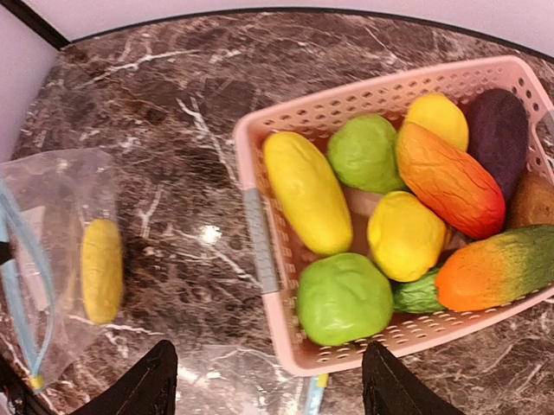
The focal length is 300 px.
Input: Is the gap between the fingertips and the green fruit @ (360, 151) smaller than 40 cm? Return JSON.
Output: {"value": true}
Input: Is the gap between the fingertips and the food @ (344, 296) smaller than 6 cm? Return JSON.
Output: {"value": false}
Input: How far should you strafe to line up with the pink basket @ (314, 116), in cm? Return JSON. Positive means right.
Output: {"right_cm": 3.9}
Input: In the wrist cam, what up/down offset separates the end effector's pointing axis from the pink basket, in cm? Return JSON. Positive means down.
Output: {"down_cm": -5.2}
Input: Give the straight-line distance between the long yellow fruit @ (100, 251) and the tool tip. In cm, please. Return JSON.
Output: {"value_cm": 26.4}
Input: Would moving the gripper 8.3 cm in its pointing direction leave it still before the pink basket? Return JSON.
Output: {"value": true}
